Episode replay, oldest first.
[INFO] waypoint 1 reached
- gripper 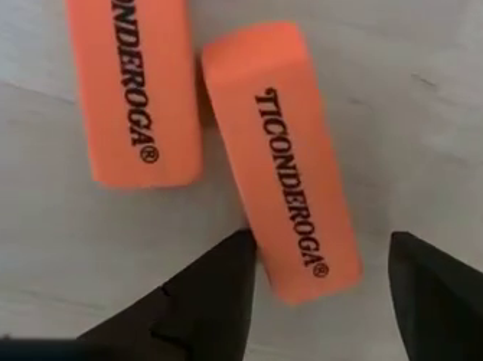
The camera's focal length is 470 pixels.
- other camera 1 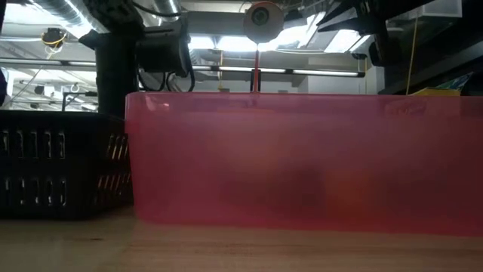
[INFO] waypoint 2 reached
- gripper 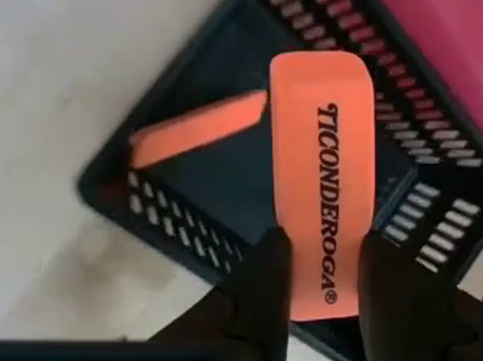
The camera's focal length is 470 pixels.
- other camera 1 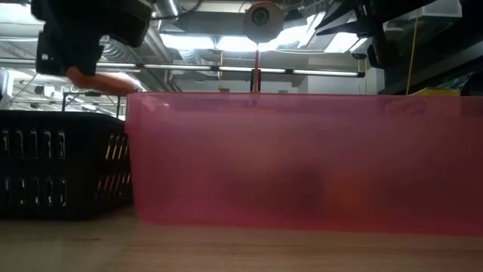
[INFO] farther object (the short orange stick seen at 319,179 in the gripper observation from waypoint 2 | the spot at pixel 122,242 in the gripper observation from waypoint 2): spot at pixel 122,242 in the gripper observation from waypoint 2
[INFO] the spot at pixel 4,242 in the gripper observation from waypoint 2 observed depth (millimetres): 184
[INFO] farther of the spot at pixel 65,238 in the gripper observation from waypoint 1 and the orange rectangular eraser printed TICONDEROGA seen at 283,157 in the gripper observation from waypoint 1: spot at pixel 65,238 in the gripper observation from waypoint 1
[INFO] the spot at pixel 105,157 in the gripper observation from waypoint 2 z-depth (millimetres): 136
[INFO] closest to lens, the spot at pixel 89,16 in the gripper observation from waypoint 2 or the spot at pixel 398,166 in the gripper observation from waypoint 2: spot at pixel 89,16 in the gripper observation from waypoint 2
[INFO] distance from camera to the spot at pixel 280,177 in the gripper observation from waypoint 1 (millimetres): 87
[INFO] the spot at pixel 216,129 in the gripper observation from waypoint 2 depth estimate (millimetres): 177
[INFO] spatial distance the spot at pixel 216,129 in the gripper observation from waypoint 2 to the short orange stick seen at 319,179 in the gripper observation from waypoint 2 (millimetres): 88
